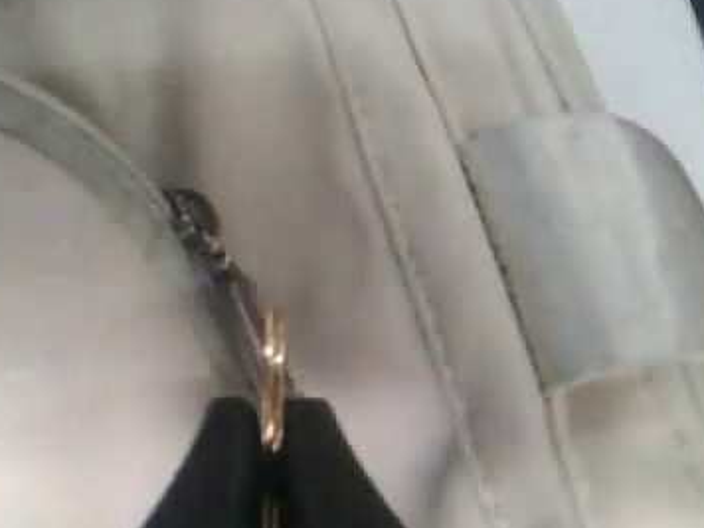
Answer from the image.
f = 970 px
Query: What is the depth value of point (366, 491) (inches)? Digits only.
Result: 3.8
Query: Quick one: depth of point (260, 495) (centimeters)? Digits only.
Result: 9.7
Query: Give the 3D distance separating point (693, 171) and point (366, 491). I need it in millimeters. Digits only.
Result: 222
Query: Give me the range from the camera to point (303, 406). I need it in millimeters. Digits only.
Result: 114
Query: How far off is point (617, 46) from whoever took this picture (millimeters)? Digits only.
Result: 311
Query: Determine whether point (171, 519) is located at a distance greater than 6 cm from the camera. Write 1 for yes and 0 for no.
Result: 1
